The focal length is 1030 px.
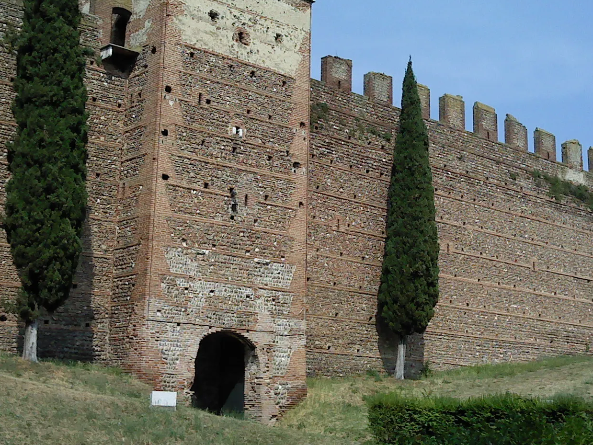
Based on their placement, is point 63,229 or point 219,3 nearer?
point 63,229

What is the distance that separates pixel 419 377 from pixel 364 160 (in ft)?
18.5

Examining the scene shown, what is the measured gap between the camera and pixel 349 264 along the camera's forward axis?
25079 millimetres

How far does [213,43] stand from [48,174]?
5.10 m

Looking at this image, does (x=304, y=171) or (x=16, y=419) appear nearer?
(x=16, y=419)

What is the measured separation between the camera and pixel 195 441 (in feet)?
55.4

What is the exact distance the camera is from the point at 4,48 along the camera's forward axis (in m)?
20.0

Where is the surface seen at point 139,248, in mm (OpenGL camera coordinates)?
(-3027, -494, -20102)

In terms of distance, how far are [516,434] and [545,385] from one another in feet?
52.0

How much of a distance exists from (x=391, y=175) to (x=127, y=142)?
798 cm

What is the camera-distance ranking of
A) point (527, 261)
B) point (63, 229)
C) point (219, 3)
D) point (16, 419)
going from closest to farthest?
point (16, 419), point (63, 229), point (219, 3), point (527, 261)

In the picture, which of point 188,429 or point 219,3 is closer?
point 188,429

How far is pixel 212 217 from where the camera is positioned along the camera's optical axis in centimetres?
2098

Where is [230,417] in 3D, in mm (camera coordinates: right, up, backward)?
(-1209, -3594, -19264)

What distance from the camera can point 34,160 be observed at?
18517 millimetres

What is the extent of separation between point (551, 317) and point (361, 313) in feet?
28.6

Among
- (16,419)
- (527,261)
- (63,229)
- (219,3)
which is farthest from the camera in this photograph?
(527,261)

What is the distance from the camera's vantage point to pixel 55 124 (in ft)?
61.4

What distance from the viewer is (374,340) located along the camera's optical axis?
2518 centimetres

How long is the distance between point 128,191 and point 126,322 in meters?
2.64

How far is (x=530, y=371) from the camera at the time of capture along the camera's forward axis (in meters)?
27.3

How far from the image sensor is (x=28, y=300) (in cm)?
1842

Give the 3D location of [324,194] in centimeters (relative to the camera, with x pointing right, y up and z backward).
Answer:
(67, 69, -2502)
